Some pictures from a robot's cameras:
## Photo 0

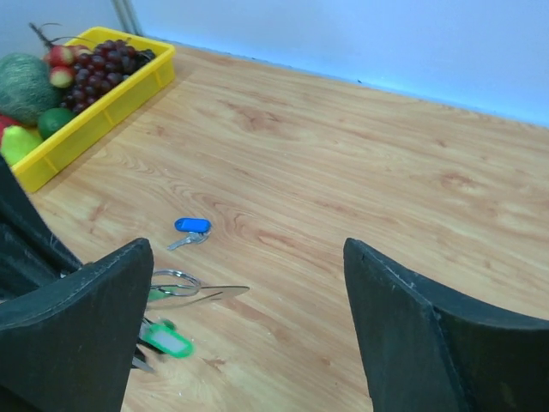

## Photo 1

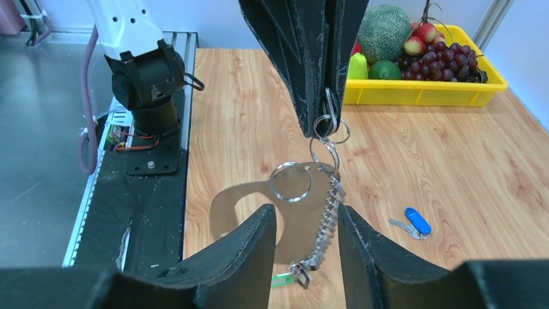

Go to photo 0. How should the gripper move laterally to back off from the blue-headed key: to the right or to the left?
Right
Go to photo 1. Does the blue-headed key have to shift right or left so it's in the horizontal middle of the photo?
Left
